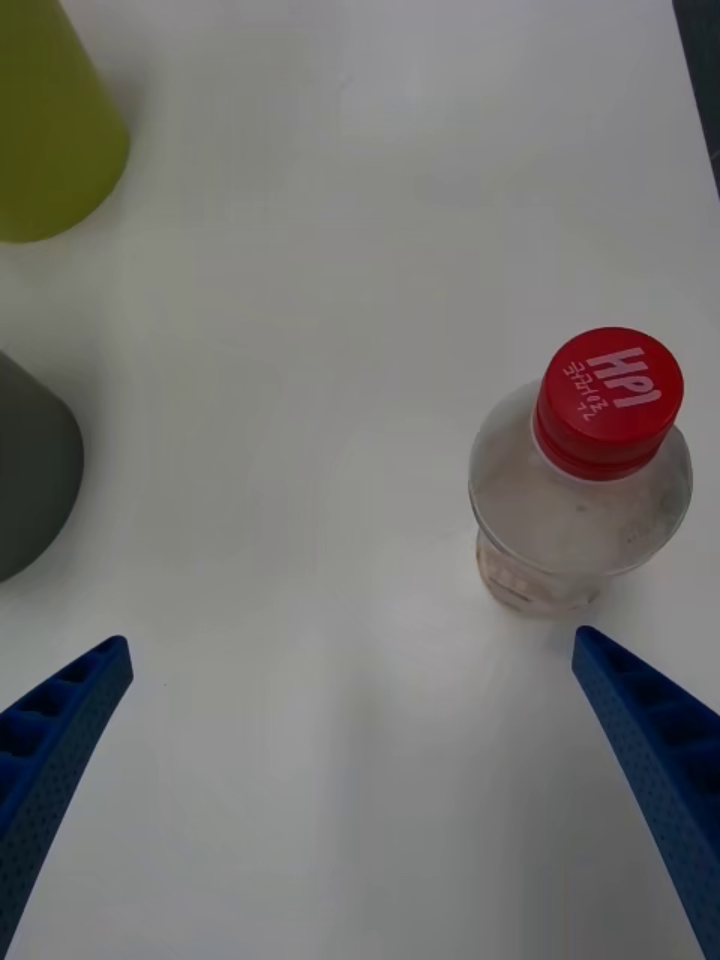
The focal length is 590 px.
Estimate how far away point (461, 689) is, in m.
0.316
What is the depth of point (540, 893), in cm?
28.1
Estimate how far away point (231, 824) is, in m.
0.321
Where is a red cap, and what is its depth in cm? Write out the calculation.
Pixel: (611, 401)
Edges: (570, 475), (641, 333)
Size in pixels = sqrt((641 - 570)^2 + (475 - 333)^2) = 159 px
Physical size: about 3.6 cm
Distance = focal length * physical size / size in pixels = 590 * 3.6 / 159 = 13.4 cm
